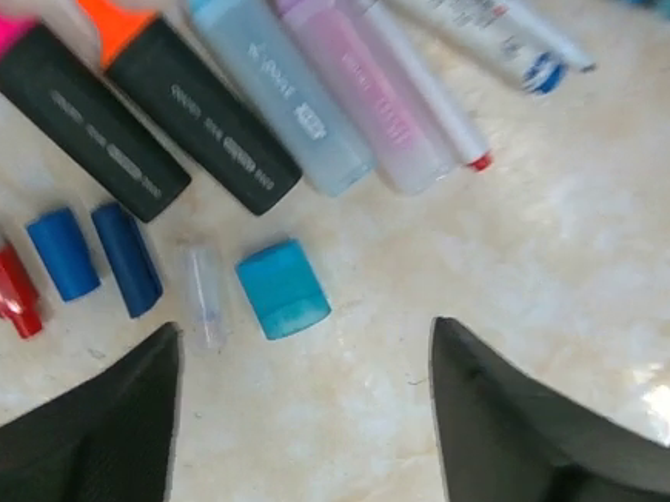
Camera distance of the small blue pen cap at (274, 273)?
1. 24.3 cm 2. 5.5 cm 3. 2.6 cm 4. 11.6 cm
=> 1
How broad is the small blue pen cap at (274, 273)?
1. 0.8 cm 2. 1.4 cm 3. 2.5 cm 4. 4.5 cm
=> 3
